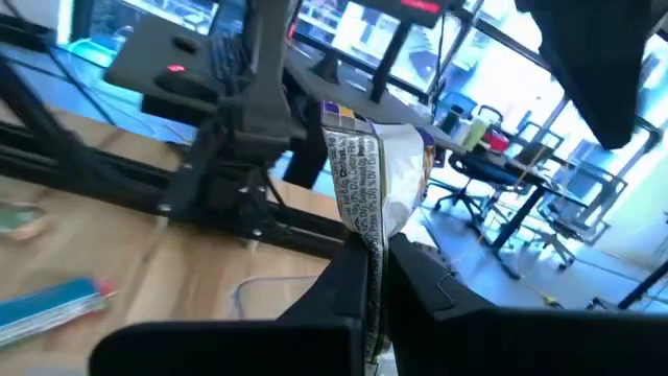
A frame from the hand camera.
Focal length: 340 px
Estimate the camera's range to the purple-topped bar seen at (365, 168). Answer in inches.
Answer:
3.7 inches.
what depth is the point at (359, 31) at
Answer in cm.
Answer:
284.0 centimeters.
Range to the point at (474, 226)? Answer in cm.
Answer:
343.5 centimeters.
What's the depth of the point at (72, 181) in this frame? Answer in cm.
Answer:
36.7 centimeters.
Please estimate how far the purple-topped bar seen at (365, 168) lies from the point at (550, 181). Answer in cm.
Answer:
298.4 centimeters.
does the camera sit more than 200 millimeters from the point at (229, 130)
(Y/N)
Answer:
Y.
